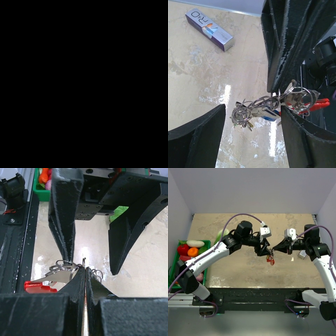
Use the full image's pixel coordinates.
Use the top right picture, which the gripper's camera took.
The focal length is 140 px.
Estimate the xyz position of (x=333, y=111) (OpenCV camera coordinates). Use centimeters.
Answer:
(27.2, 9.1, 43.2)

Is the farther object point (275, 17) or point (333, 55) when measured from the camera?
point (333, 55)

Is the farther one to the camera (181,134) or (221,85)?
(221,85)

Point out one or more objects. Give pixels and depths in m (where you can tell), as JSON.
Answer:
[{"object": "table", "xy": [181, 70], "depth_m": 0.449}, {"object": "keys", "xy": [258, 113]}]

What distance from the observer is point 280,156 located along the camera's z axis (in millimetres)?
375

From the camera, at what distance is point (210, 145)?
0.105 metres

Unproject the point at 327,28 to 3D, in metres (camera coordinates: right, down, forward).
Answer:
(0.050, -0.036, 0.087)

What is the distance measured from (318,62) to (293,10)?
1.136 feet

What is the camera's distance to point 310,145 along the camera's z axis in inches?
2.40

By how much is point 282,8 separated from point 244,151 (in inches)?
14.30

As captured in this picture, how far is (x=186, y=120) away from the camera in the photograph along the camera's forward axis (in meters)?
0.391

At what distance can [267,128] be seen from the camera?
0.402 meters

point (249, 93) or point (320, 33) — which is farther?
point (249, 93)

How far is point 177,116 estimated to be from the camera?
1.293 ft

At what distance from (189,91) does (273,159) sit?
314 millimetres

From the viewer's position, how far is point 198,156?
8.4 centimetres

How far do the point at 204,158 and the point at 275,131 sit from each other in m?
0.334

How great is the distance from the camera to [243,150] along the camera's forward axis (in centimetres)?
37.3
